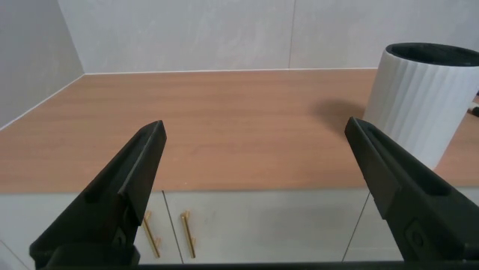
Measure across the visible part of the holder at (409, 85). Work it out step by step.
True size: about 15.2 cm
Endpoints: (378, 69), (464, 115)
Size in pixels = sqrt((464 - 378)^2 + (115 - 69)^2) = 98 px
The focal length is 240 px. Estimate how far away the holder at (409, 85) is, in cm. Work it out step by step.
Depth = focal length * true size / size in pixels = 240 * 15.2 / 98 = 37.2 cm
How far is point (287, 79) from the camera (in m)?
0.83
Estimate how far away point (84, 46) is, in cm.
85.7
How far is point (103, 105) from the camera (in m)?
0.70
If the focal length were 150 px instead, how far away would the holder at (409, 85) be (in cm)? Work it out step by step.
Depth = focal length * true size / size in pixels = 150 * 15.2 / 98 = 23.3 cm
